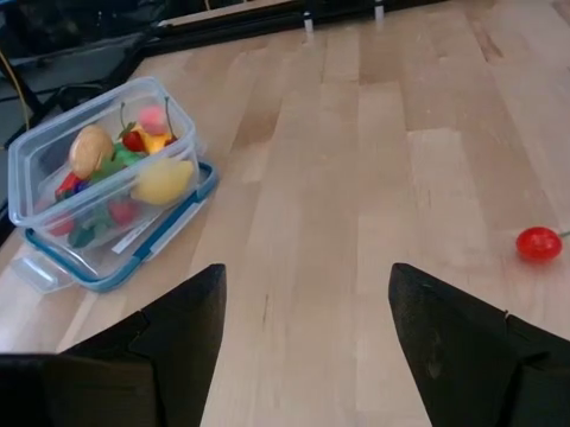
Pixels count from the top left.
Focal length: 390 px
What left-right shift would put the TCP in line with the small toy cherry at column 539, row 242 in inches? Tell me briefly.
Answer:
Close to 6 inches right.
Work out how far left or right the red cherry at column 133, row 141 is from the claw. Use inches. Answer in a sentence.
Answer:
It comes to 6 inches left.
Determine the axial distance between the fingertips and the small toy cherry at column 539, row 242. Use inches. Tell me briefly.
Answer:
5 inches in the pointing direction.
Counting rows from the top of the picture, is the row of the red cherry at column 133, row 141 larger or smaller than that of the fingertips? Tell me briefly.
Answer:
The row number is smaller for the red cherry at column 133, row 141.
